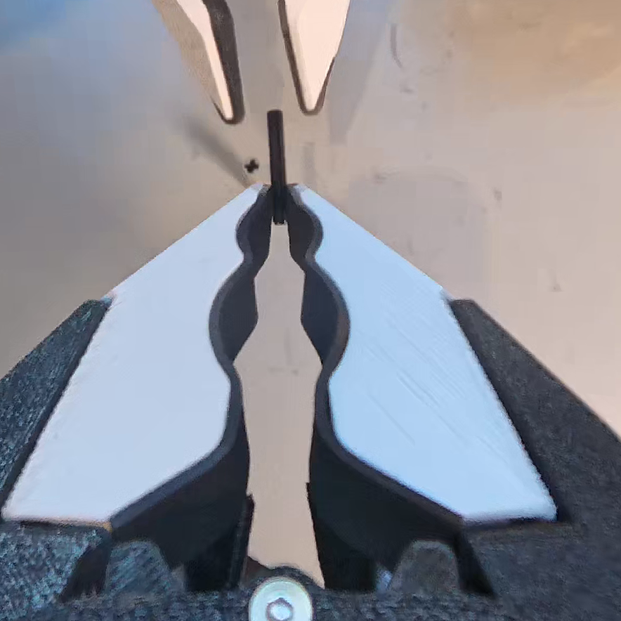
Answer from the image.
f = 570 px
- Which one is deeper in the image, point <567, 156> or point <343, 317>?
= point <567, 156>
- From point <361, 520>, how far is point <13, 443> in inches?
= 1.8
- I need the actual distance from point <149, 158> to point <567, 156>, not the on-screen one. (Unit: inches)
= 6.4
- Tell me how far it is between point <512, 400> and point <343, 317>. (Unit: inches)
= 1.1
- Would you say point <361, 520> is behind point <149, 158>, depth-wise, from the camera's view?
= no
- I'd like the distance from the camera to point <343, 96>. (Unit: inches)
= 8.5
